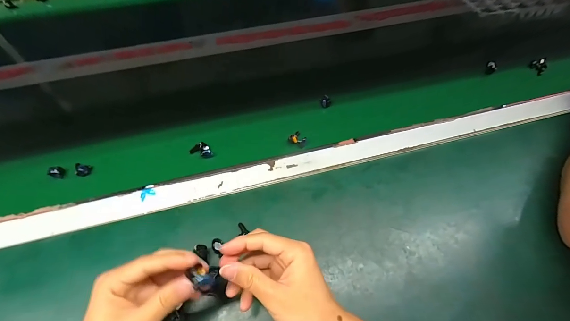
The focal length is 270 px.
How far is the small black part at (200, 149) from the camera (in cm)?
44.2
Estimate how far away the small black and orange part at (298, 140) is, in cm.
45.1
